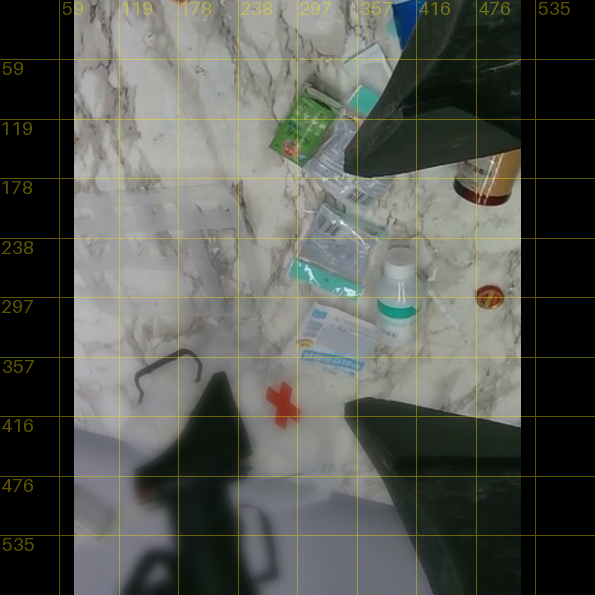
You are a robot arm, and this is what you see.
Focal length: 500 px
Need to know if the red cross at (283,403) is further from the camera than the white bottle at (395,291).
Yes
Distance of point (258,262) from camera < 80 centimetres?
Yes
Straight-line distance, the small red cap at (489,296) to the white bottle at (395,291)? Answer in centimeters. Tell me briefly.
The distance is about 10.3 centimetres.
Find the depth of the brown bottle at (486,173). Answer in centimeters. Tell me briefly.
It's 36.0 centimetres away.
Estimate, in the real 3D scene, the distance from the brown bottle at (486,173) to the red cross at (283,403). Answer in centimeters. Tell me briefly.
That's roughly 43.0 centimetres.
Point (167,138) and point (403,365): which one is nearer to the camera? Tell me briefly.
The closer one is point (167,138).
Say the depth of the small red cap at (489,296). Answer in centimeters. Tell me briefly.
Depth: 48.7 centimetres.
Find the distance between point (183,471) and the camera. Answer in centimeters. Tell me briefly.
About 42.4 centimetres.
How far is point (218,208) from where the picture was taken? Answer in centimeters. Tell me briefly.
Point (218,208) sits about 47.8 centimetres away.
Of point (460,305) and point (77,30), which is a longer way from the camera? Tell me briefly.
Point (460,305) is further away.
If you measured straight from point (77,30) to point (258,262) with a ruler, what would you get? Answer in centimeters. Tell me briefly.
I'd say 26.3 centimetres.
